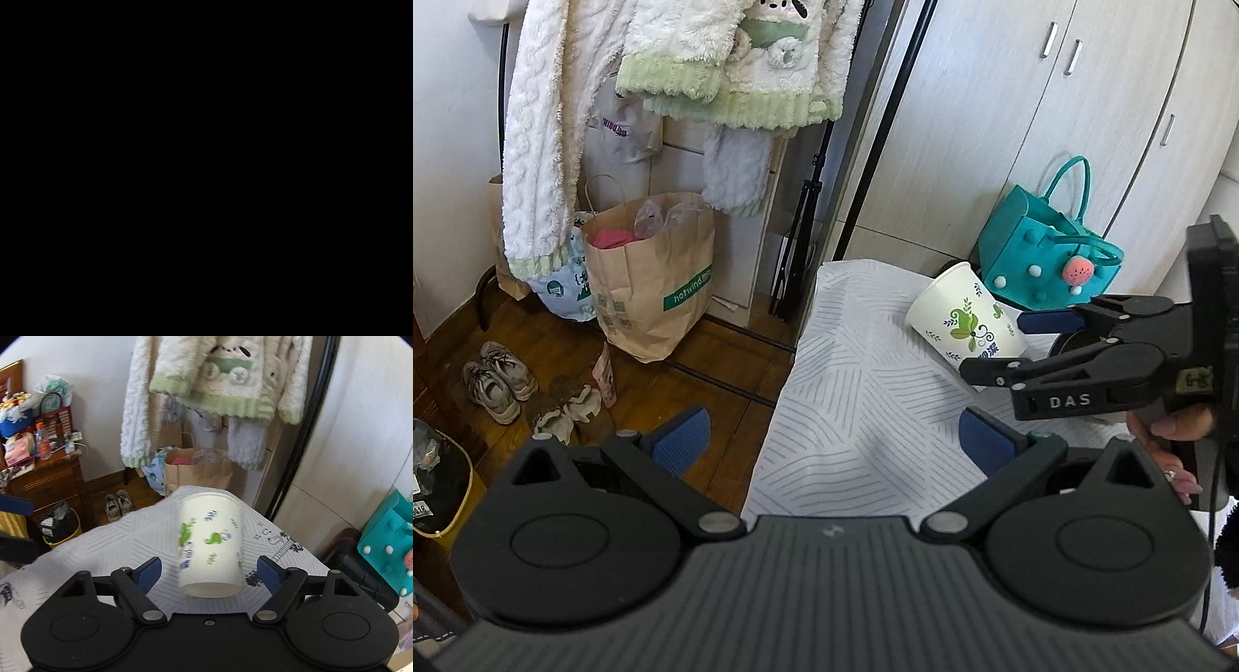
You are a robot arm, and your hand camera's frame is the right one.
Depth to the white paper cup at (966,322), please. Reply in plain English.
The distance from the camera to the white paper cup at (966,322) is 10.3 in.
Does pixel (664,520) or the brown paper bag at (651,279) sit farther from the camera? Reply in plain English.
Comparing the brown paper bag at (651,279) and pixel (664,520), the more distant object is the brown paper bag at (651,279).
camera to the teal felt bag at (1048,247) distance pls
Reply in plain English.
Looking through the camera, the teal felt bag at (1048,247) is about 26.6 in away.
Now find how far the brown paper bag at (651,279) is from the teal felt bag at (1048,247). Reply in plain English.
The real-world distance between the teal felt bag at (1048,247) and the brown paper bag at (651,279) is approximately 32.5 in.
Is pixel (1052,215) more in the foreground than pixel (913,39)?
no
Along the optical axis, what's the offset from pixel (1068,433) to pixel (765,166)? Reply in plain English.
The depth of pixel (765,166) exceeds that of pixel (1068,433) by 21.8 in.
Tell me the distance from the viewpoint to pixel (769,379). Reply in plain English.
Relative to the camera, pixel (769,379) sits at a depth of 44.3 in.
